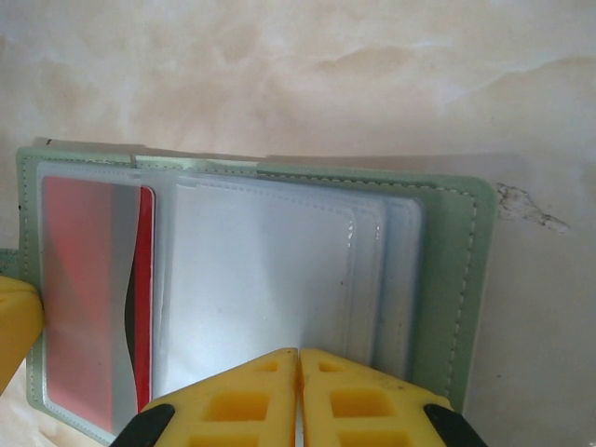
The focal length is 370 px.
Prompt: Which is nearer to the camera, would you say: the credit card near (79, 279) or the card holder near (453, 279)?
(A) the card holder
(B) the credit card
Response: (A)

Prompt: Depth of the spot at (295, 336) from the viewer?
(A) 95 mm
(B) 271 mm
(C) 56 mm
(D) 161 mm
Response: (A)

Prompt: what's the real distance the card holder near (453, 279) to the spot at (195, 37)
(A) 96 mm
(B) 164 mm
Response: (A)

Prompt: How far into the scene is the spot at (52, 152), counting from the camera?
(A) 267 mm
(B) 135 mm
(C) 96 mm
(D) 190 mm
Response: (B)

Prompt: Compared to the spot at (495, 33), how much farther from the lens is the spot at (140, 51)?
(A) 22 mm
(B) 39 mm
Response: (B)

